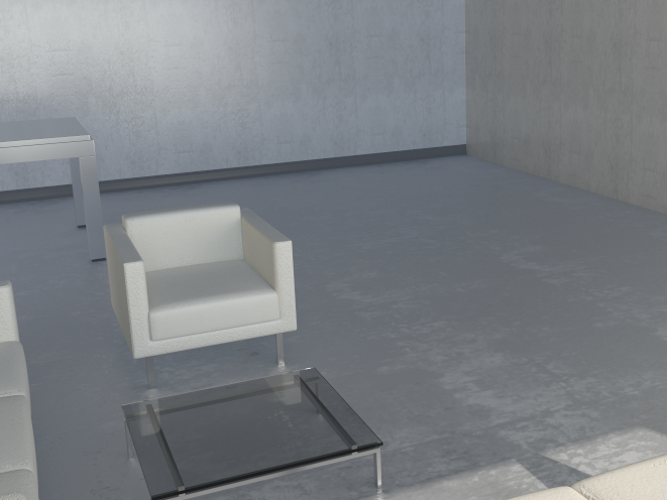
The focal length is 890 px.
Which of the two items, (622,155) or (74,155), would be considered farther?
(622,155)

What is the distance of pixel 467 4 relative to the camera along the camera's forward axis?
30.0 feet

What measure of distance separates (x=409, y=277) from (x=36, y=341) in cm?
212

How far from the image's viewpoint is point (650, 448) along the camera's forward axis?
3.29m

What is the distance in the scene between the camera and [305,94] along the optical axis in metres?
8.87

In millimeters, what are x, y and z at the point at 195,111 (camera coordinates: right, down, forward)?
(-1302, -1315, 8552)

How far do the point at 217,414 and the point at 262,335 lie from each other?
87cm

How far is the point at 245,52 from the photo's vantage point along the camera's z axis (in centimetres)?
858

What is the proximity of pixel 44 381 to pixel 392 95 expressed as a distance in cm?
573

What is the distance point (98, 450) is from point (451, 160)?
6.36 m

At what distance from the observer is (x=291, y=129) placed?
29.2ft

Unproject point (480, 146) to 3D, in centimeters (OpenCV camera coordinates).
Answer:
(155, -109, 931)

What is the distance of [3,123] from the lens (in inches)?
267

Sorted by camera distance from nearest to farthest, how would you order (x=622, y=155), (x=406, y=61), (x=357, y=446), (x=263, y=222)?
(x=357, y=446)
(x=263, y=222)
(x=622, y=155)
(x=406, y=61)

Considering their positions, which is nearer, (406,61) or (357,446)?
(357,446)

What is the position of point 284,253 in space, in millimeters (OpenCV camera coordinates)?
(-224, 15, 4139)

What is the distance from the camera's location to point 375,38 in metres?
8.97

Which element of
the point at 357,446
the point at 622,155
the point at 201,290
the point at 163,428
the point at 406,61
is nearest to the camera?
the point at 357,446

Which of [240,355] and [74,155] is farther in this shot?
[74,155]

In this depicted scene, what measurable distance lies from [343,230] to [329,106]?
2655 millimetres

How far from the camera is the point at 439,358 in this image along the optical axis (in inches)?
166

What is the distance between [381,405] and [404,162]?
576 cm

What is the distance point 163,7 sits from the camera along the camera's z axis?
27.0 feet
